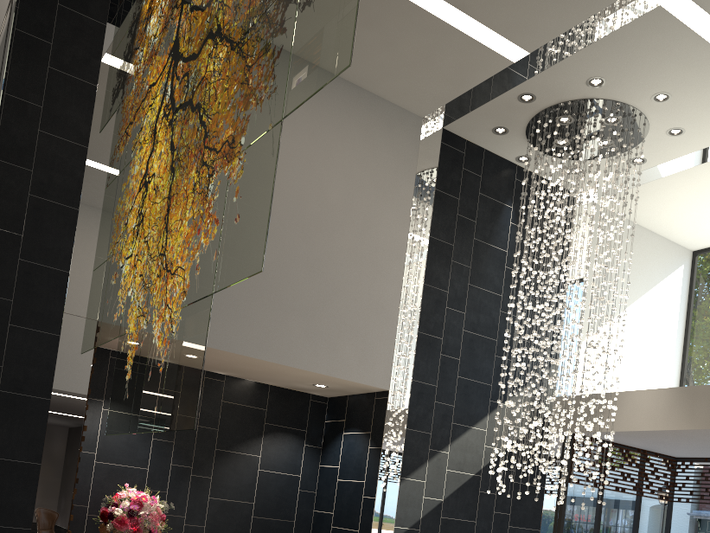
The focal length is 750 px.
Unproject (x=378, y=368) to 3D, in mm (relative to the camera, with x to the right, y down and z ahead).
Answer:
(260, 1090, 8213)

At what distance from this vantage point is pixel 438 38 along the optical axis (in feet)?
25.8

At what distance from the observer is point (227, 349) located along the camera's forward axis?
7.26 meters

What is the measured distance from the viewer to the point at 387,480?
26.2ft

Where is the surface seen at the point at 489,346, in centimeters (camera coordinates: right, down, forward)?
(164, 96, 919)

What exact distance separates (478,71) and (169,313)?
18.3ft

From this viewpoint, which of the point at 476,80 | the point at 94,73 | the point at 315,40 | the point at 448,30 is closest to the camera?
the point at 315,40

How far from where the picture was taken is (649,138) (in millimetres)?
9035

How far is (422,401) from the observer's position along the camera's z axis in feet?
27.8

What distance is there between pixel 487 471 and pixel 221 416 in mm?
3260

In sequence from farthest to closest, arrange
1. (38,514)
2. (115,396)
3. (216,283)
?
(38,514) > (115,396) > (216,283)

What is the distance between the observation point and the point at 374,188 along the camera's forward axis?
340 inches

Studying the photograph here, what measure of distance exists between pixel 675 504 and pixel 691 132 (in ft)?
16.9

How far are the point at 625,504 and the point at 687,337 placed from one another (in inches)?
109

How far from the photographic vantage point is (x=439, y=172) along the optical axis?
9.23m

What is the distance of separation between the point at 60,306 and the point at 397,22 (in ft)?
13.2

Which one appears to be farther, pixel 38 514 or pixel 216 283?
pixel 38 514

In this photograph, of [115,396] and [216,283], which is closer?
[216,283]

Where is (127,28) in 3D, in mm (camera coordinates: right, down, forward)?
(-1573, -1583, 5717)

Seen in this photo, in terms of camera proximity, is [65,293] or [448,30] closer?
[65,293]

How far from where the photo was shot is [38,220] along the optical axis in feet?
21.6

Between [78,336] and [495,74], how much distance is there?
4.86 m

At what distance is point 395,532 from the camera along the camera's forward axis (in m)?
7.90
